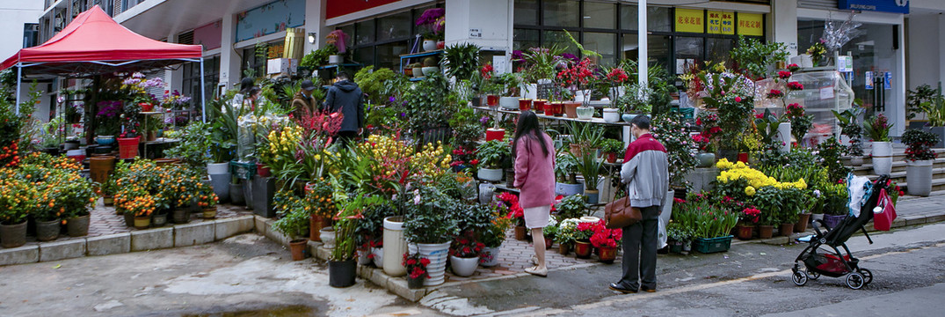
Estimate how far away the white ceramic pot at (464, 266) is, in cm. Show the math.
Endpoints: (450, 265), (478, 265)
True size ≈ 28.7 cm
Size in pixels = 478 - 450 = 28 px
Focal length ≈ 650 px
Distance from the camera = focal length · true size / size in pixels = 650 · 28.7 / 28 = 666.2 cm
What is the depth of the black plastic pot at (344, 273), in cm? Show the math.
Endpoints: (342, 260), (342, 288)
True size ≈ 28.0 cm
Size in pixels = 288 - 260 = 28 px
Distance from the camera = focal length · true size / size in pixels = 650 · 28.0 / 28 = 650.0 cm
